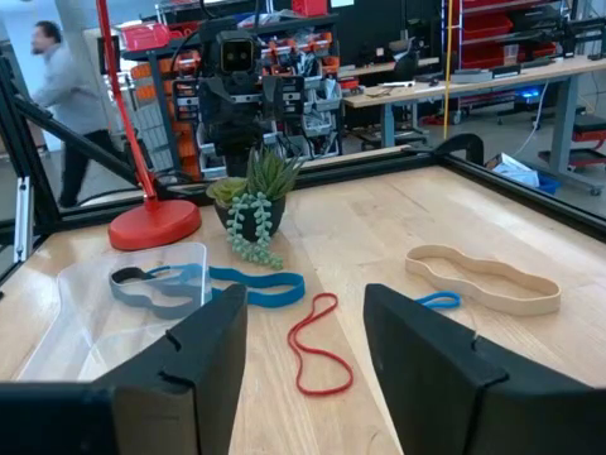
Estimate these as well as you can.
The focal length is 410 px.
depth of the spot at [207, 383] Answer: 6.4cm
depth of the spot at [337, 365] Answer: 32.8cm
depth of the spot at [200, 202] Answer: 72.8cm
depth of the spot at [330, 180] Answer: 76.6cm
depth of the spot at [313, 37] Answer: 220.6cm
depth of the spot at [224, 273] Answer: 47.5cm
